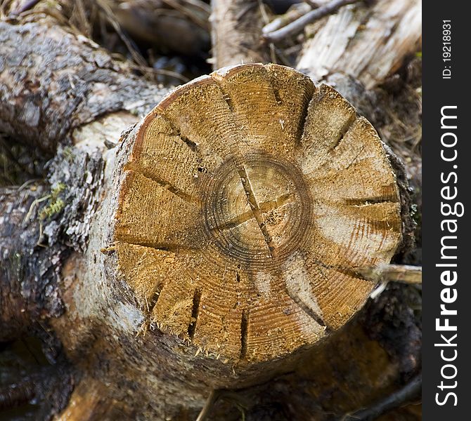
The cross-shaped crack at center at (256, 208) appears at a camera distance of 24.1 inches.
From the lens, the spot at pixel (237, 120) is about 24.4 inches away.
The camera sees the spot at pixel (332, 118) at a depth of 25.0 inches.
